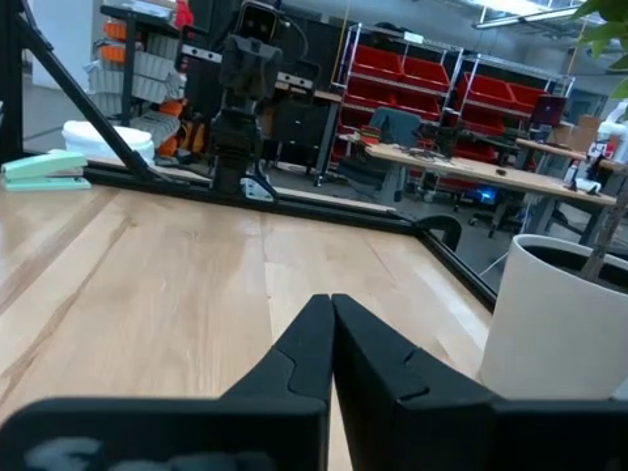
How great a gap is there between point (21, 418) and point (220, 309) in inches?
15.89

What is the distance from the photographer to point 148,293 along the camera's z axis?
1.379 ft

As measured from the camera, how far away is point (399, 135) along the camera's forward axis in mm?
3489

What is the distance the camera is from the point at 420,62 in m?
4.665

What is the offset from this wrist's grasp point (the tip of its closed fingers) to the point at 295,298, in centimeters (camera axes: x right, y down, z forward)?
(-2.6, 5.3, 37.5)

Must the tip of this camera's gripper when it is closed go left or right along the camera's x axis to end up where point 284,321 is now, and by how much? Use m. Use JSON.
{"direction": "left", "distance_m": 0.035}

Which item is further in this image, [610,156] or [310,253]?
[610,156]

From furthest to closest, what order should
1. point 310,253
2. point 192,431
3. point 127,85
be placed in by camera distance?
point 127,85 > point 310,253 > point 192,431

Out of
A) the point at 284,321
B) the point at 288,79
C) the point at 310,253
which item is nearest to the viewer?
the point at 284,321

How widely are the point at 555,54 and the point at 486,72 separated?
0.934 meters

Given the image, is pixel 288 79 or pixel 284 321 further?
pixel 288 79

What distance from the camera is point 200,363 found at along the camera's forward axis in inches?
13.54

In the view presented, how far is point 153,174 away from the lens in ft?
2.329

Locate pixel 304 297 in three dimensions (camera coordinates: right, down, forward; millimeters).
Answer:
(-13, 72, 492)

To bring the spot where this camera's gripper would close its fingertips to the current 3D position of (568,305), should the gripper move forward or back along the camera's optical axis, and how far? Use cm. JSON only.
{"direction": "forward", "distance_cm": 22.2}

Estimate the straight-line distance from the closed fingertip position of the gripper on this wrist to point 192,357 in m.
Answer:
0.274

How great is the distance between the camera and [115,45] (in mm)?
2388

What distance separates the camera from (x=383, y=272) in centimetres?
61.5

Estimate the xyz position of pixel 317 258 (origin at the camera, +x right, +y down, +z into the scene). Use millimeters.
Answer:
(3, 33, 610)

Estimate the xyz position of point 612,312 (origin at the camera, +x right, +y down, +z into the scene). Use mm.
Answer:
(216, 56, 318)

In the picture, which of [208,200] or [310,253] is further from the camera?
[208,200]

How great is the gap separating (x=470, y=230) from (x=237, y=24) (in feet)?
13.464

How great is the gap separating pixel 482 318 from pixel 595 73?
18.081ft

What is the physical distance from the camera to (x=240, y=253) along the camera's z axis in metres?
0.564

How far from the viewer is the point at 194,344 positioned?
36.3 cm

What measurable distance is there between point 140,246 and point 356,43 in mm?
4478

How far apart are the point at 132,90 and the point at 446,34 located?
3854mm
